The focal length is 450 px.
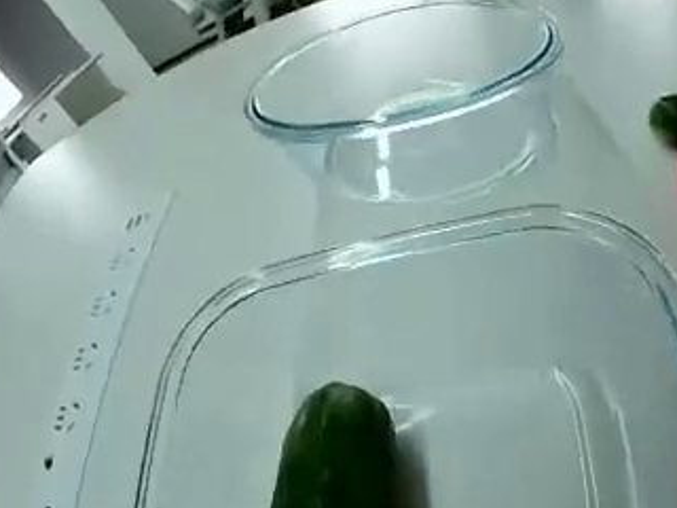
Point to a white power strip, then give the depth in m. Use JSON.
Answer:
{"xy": [89, 377], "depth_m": 0.234}

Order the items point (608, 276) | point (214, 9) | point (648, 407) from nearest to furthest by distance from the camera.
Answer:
point (648, 407), point (608, 276), point (214, 9)

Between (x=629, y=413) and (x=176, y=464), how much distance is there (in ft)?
0.60

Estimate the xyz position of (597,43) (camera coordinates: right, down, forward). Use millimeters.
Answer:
(202, -183, 287)

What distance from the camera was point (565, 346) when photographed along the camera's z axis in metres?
0.14

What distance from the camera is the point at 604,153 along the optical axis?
203 millimetres

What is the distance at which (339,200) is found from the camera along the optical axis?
0.812ft

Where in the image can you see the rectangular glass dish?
(650,420)

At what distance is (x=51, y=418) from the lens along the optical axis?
22.7cm

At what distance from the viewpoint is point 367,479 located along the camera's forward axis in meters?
0.10

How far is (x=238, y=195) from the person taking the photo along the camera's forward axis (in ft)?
0.97

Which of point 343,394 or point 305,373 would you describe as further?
point 305,373

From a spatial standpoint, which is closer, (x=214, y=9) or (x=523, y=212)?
(x=523, y=212)

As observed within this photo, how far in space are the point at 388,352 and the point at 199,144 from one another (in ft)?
0.98

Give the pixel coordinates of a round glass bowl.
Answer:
[407, 77]

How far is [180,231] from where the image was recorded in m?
0.30

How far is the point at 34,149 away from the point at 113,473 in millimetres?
2760

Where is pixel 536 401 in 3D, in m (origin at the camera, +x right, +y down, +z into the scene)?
(0.068, 0.047, 0.135)

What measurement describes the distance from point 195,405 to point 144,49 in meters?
5.16

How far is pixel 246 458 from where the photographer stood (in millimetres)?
160
